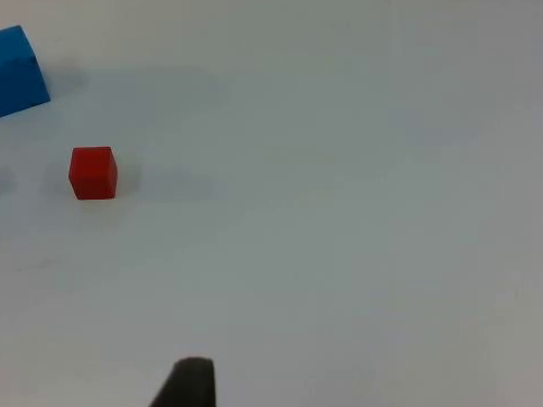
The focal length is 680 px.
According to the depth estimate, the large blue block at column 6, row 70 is 55.5 centimetres from the camera.
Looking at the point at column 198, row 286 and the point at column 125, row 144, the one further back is the point at column 125, row 144.
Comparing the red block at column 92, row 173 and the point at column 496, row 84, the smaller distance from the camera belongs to the red block at column 92, row 173.
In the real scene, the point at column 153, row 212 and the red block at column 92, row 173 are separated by 5.3 centimetres, point to point.
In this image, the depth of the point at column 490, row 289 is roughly 46.1 centimetres.
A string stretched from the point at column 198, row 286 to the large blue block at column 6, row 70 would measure 25.2 centimetres.
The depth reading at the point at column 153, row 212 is 51.0 centimetres.
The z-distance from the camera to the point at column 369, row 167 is 53.8 centimetres.
